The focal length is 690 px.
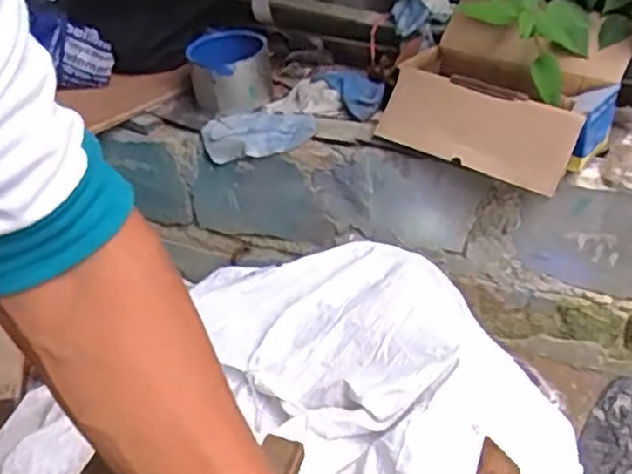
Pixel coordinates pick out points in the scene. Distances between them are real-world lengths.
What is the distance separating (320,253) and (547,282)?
407mm

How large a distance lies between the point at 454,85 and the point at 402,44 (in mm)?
207

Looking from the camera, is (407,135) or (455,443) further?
(407,135)

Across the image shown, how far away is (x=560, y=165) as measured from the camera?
1.025 metres

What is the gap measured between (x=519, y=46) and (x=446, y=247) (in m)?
0.362

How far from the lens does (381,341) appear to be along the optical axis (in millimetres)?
1067

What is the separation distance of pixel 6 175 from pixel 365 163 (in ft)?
3.144

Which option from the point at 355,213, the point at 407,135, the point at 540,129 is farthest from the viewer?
the point at 355,213

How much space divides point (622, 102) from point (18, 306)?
115.6cm

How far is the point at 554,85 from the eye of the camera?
1.089 m

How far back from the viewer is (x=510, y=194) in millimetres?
1128

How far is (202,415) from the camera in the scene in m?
0.325

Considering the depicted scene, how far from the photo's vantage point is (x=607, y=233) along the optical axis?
111.5cm

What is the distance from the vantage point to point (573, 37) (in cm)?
107.5

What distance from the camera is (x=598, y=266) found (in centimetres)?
115.2

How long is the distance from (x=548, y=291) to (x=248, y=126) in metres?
0.616

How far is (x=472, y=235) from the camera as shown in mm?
1201

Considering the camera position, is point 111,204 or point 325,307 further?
point 325,307

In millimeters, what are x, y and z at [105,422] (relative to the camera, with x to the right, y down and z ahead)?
(-95, 84, 313)

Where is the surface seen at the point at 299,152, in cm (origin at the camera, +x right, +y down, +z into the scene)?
(-3.0, -15.2, 123.7)

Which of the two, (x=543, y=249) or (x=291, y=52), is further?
(x=291, y=52)

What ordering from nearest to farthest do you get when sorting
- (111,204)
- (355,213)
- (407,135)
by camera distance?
(111,204) < (407,135) < (355,213)

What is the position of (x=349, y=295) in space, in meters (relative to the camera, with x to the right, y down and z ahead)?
(0.055, 0.098, 1.148)
